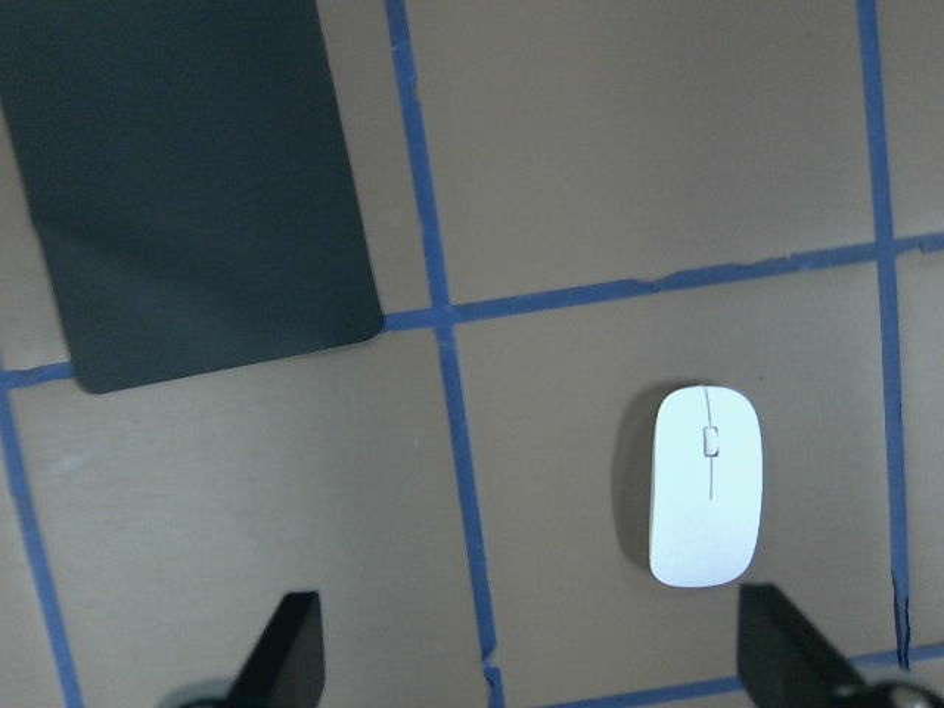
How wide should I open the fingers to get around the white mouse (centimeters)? 5.9 cm
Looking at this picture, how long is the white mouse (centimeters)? 11.0 cm
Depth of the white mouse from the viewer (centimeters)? 35.7 cm
